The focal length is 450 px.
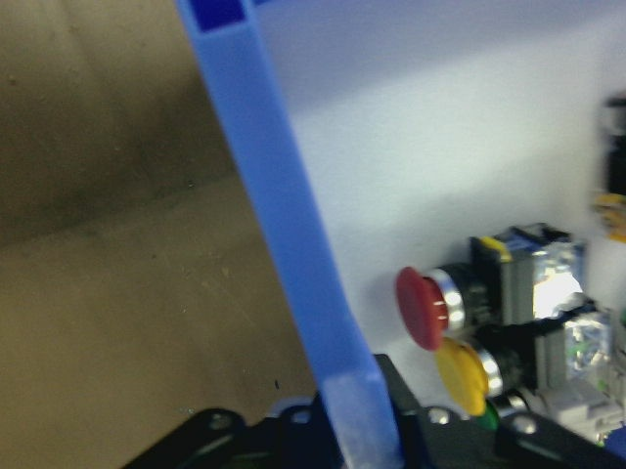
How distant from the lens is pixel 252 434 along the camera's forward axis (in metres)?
0.112

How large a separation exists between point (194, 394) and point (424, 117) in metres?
0.205

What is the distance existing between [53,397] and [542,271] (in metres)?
0.275

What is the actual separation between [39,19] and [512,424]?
249 millimetres

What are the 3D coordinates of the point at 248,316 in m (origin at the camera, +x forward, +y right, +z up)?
(0.260, -0.039, -0.047)

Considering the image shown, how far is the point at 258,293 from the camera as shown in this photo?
25.6 cm

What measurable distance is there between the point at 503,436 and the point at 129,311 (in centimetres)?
20.8

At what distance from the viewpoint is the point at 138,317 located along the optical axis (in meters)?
0.255

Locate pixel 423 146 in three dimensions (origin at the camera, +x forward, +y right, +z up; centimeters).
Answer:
(21.1, 4.9, 4.2)

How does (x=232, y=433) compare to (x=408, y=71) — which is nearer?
(x=232, y=433)

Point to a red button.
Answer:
(423,305)

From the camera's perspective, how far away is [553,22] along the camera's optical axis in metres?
0.206

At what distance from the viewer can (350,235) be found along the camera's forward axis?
0.715ft

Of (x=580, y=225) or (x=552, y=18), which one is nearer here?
(x=552, y=18)

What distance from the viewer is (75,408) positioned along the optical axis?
270 mm

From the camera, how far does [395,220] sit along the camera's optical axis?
0.219 metres

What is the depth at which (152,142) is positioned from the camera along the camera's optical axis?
22.8 centimetres
